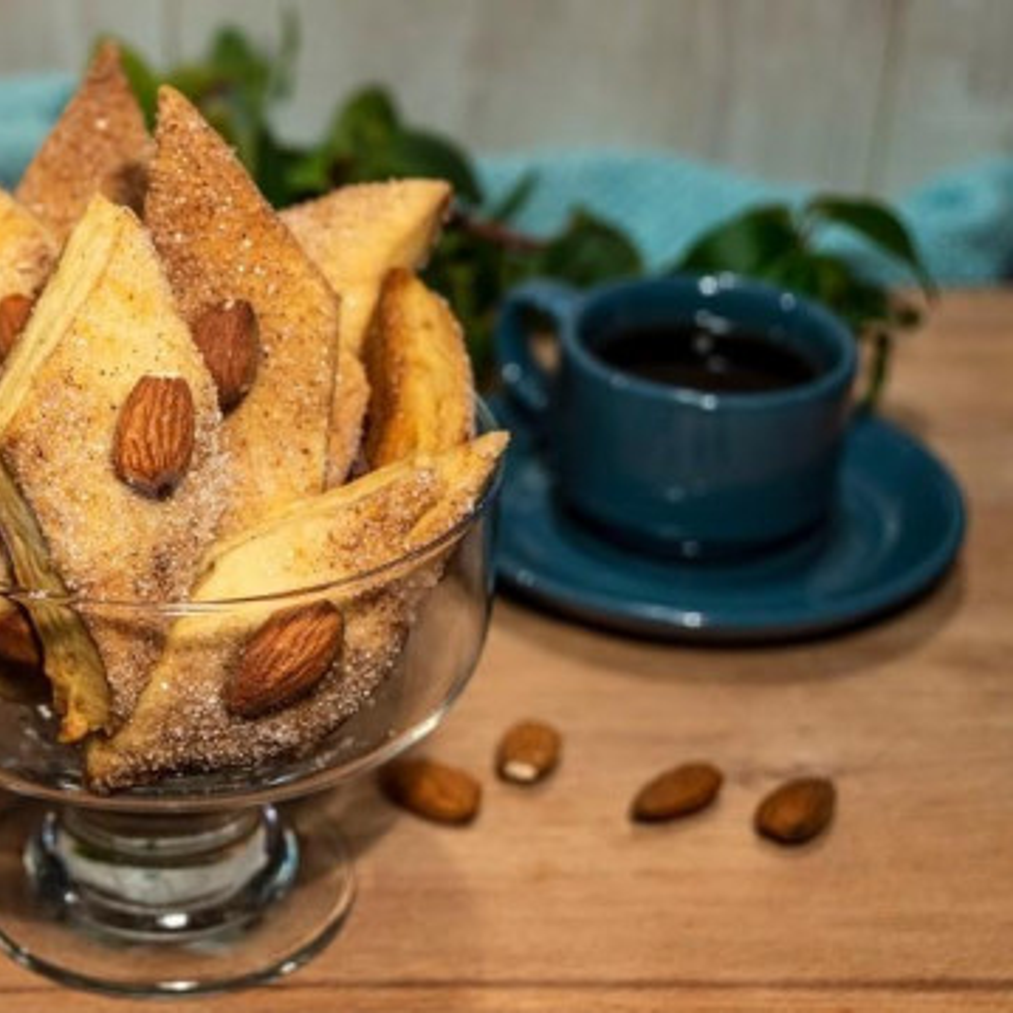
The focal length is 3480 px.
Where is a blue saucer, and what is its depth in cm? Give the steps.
Position in the image: (751, 591)
Edge pixels: (498, 568), (960, 540)
Size in pixels = sqrt((960 - 498)**2 + (568 - 540)**2) = 463 px
Physical size ~ 11.6 cm
Distance from the camera = focal length * physical size / size in pixels = 3480 * 11.6 / 463 = 87.2 cm
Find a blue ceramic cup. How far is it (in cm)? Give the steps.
Position in the image: (684, 430)
Edge pixels: (498, 351), (836, 466)
Size in pixels = sqrt((836 - 498)**2 + (466 - 351)**2) = 357 px
Physical size ~ 8.9 cm
Distance from the camera = focal length * physical size / size in pixels = 3480 * 8.9 / 357 = 86.8 cm
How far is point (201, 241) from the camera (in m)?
0.719
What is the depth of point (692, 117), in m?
1.206
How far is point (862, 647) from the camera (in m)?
0.852
